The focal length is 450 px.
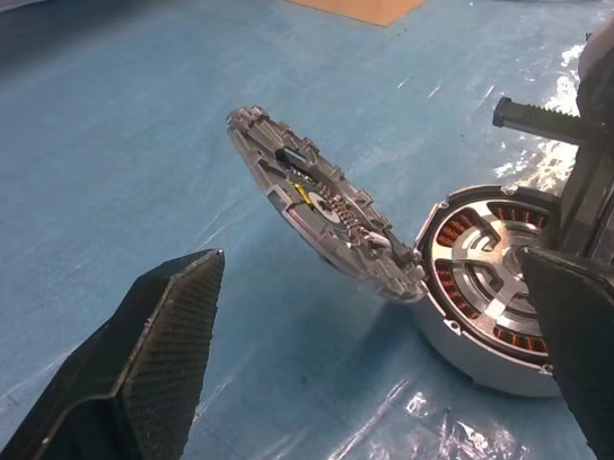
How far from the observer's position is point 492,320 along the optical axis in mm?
167

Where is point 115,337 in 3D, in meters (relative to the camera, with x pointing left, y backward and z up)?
(0.029, -0.069, -0.017)

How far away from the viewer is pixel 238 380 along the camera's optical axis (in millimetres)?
185

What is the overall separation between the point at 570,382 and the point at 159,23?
461 mm

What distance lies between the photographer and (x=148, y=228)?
0.808 feet

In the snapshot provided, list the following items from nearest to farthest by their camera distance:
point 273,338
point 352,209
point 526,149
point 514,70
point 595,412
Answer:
1. point 595,412
2. point 352,209
3. point 273,338
4. point 526,149
5. point 514,70

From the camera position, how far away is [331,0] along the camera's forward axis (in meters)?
0.45

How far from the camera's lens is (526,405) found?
0.564 feet

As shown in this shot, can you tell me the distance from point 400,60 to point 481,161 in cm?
13.5

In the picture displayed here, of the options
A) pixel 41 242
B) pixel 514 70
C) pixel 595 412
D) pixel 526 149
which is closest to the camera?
pixel 595 412

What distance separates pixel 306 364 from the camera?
188 mm

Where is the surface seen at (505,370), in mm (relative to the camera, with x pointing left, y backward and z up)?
(-73, -159, -52)

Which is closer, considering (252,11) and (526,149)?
(526,149)

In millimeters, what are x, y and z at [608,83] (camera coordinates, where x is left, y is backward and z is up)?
(-115, -161, 56)

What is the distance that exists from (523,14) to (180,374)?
474 millimetres

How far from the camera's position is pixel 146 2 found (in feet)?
1.53

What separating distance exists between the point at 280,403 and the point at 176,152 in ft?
0.59

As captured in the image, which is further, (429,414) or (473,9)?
(473,9)

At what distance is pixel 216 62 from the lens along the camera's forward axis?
369mm

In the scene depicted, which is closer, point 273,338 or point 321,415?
point 321,415

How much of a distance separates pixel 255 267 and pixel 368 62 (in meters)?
0.22

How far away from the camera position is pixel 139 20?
1.427 ft

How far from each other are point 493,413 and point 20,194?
28.2 cm
